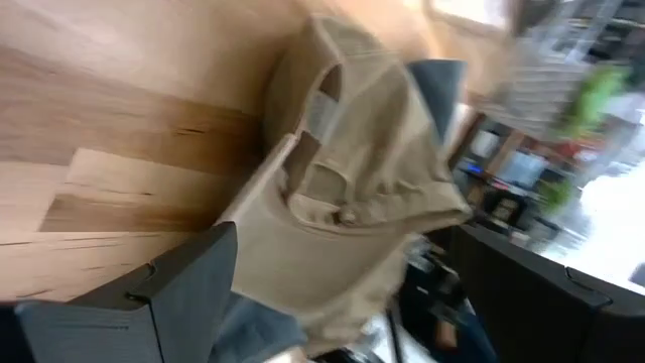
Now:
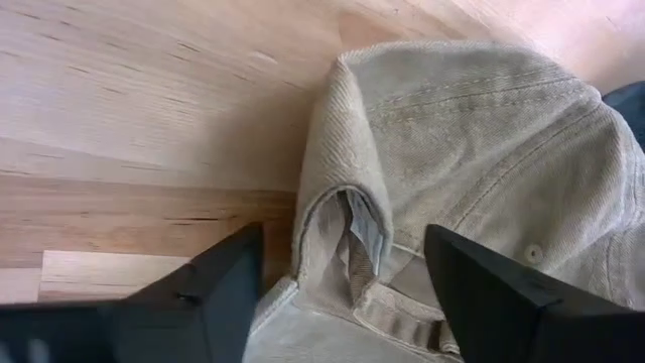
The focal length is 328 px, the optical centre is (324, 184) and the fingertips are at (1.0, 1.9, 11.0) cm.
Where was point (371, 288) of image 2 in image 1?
[294, 195]
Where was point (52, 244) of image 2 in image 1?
[87, 142]
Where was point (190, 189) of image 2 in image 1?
[192, 102]
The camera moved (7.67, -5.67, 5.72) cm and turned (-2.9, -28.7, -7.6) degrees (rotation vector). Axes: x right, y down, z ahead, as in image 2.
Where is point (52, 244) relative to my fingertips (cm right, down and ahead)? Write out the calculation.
Match in image 1: (87, 142)
Lens distortion: small
Without the rotation = (87, 142) rotated by (2.9, 28.7, 7.6) degrees = (288, 118)
Shift in x = 288 − 52 = 236 px
Pixels from centre = 288 − 324 = -36 px
Depth = (focal length × move right − pixels from centre × move ahead) ÷ shift = (328 × 7.67 − (-36) × 5.72) ÷ 236 = (2515.76 − (-205.92)) ÷ 236 = 2721.68 ÷ 236 = 11.5 cm
Right of the camera ≈ -9.7 cm
Down from the camera ≈ 2.2 cm
From the fingertips = (right, down, depth) − fingertips = (-9.7, 2.2, 11.5) − (1.0, 1.9, 11.0) = (-10.7, 0.3, 0.5) cm
Would closing now pinch that exact spot? no
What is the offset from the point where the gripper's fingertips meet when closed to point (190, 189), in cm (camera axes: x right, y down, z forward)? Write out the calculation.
Match in image 1: (192, 102)
Lens distortion: small
Without the rotation = (192, 102) rotated by (2.9, 28.7, 7.6) degrees = (374, 84)
Shift in x = 374 − 190 = 184 px
Pixels from centre = 374 − 324 = 50 px
Depth = (focal length × move right − pixels from centre × move ahead) ÷ shift = (328 × 7.67 − 50 × 5.72) ÷ 184 = (2515.76 − 286) ÷ 184 = 2229.76 ÷ 184 = 12.1 cm
Right of the camera = (x − centre x) × depth ÷ focal length = (190 − 324) × 12.1 ÷ 328 = -4.9 cm
Down from the camera = (y − centre y) × depth ÷ focal length = (189 − 184) × 12.1 ÷ 328 = 0.2 cm
From the fingertips = (right, down, depth) − fingertips = (-4.9, 0.2, 12.1) − (1.0, 1.9, 11.0) = (-5.9, -1.7, 1.1) cm
Would closing now pinch that exact spot? no
